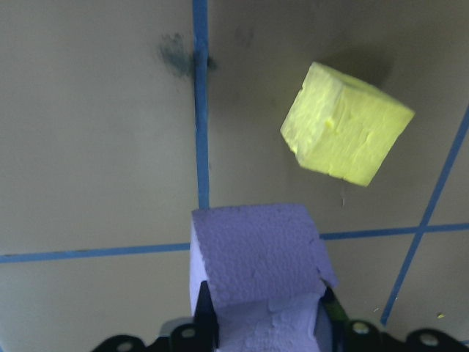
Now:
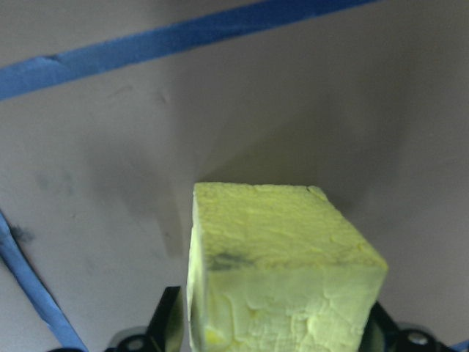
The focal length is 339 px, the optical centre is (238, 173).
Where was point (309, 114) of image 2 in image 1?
[385, 41]
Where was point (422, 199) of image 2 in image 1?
[423, 115]
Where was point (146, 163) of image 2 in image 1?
[294, 42]
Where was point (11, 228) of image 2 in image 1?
[208, 57]
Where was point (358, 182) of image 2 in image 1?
[394, 92]
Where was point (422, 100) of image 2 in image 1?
[443, 52]
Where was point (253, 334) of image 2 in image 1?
[344, 131]
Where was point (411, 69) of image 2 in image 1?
[443, 32]
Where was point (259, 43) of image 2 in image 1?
out of view
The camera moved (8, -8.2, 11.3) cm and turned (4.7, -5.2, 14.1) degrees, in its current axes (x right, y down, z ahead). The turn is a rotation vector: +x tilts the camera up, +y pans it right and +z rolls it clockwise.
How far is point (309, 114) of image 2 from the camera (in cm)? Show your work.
Same point in image 1: (385, 41)
Lens distortion: small
With the camera's turn undone = (385, 41) rotated by (-4.7, 5.2, -14.1) degrees = (383, 32)
Disparity in y = 32 − 114 = -82 px
Pixels from centre = 32 − 173 = -141 px
Depth = (focal length × move down − pixels from centre × move ahead) ÷ disparity = (339 × (-8.2) − (-141) × 11.3) ÷ (-82) = (-2779.8 − (-1593.3)) ÷ (-82) = -1186.5 ÷ (-82) = 14.5 cm
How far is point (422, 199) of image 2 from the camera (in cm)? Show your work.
Same point in image 1: (423, 115)
Lens distortion: small
With the camera's turn undone = (423, 115) rotated by (-4.7, 5.2, -14.1) degrees = (444, 92)
Disparity in y = 92 − 199 = -107 px
Pixels from centre = 92 − 173 = -81 px
Depth = (focal length × move down − pixels from centre × move ahead) ÷ disparity = (339 × (-8.2) − (-81) × 11.3) ÷ (-107) = (-2779.8 − (-915.3)) ÷ (-107) = -1864.5 ÷ (-107) = 17.4 cm
